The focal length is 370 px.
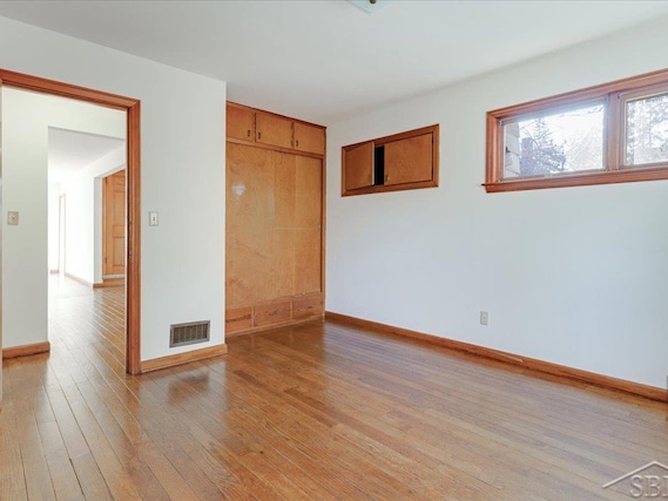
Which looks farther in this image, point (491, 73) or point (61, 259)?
point (61, 259)

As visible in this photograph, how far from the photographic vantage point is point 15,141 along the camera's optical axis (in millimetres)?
3604

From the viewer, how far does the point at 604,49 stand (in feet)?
8.80

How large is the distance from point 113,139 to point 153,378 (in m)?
3.43

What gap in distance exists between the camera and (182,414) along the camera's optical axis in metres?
2.33

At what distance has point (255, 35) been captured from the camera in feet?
8.84

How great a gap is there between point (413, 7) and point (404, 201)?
2051 mm

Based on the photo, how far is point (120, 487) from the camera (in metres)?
1.65

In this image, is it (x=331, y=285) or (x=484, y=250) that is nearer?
(x=484, y=250)

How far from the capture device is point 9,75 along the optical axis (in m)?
2.53

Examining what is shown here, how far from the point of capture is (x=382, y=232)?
4.36 m

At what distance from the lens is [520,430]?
212 centimetres

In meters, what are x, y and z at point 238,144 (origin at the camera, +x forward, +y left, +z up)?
(4.15, 1.05, 1.17)

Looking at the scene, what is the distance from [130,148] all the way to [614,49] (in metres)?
3.72

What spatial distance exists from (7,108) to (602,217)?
524cm

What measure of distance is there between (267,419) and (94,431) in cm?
95

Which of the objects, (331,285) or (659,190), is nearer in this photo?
(659,190)

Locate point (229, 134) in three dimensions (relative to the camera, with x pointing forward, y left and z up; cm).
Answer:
(405, 112, 125)

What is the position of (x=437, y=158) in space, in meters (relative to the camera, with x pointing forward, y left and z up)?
(3.77, -1.06, 0.93)

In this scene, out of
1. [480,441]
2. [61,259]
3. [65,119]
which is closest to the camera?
[480,441]

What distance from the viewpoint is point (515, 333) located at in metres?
3.22

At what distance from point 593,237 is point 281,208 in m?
3.21

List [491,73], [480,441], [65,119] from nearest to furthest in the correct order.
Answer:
[480,441]
[491,73]
[65,119]
